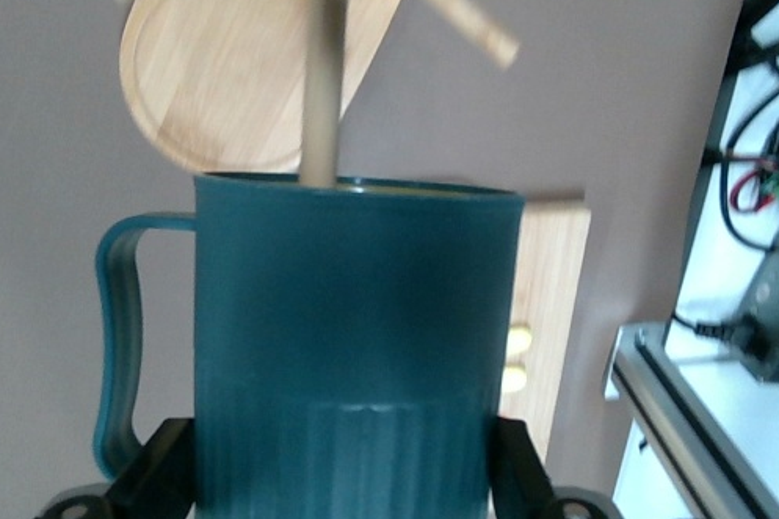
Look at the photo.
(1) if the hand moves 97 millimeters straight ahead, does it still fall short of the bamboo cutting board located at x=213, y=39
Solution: yes
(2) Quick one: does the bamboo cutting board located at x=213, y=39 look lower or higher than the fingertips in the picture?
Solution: In the picture, the bamboo cutting board located at x=213, y=39 appears higher than the fingertips.
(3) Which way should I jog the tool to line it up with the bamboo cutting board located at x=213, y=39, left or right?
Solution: The bamboo cutting board located at x=213, y=39? left.
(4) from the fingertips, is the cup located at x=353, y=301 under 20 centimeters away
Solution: yes
